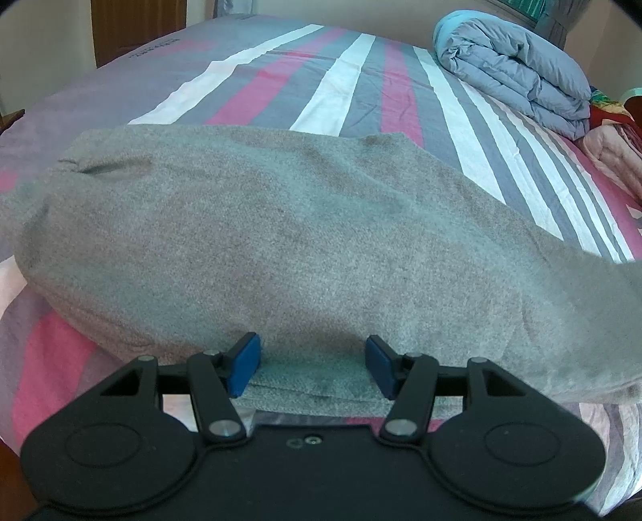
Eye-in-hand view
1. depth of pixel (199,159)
It's about 198 mm away.
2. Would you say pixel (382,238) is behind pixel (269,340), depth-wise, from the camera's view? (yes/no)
yes
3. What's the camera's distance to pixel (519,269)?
216 mm from the camera.
